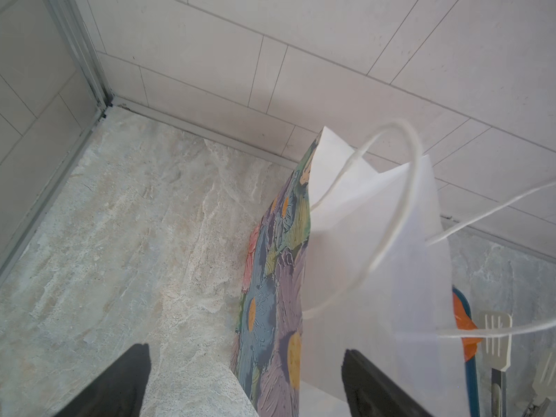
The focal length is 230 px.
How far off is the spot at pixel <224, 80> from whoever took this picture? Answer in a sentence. The spot at pixel <224, 80> has a depth from the camera of 16.2in.
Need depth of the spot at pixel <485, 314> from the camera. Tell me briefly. The spot at pixel <485, 314> is at a depth of 20.3in.
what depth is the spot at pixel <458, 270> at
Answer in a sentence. From the lens, the spot at pixel <458, 270> is about 21.4in away.
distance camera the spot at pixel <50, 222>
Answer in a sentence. From the lens, the spot at pixel <50, 222> is about 13.1in away.
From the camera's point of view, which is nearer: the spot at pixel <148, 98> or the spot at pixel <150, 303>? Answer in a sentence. Between the spot at pixel <148, 98> and the spot at pixel <150, 303>, the lens is nearest to the spot at pixel <150, 303>.
